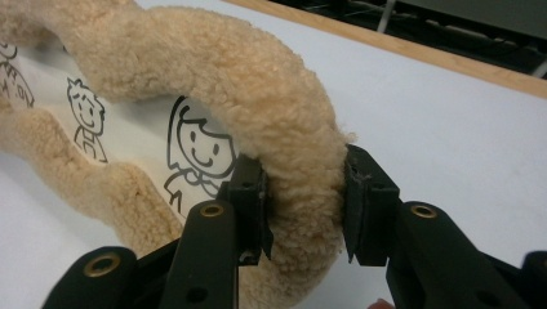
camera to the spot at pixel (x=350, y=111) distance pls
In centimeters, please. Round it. 26 cm
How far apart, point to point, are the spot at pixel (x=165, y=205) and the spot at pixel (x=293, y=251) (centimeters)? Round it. 8 cm
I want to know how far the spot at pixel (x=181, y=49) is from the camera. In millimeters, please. 86 mm
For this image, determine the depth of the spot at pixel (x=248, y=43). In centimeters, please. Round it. 8 cm
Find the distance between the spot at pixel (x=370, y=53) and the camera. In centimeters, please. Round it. 34 cm
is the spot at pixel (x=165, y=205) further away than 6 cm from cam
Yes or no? yes
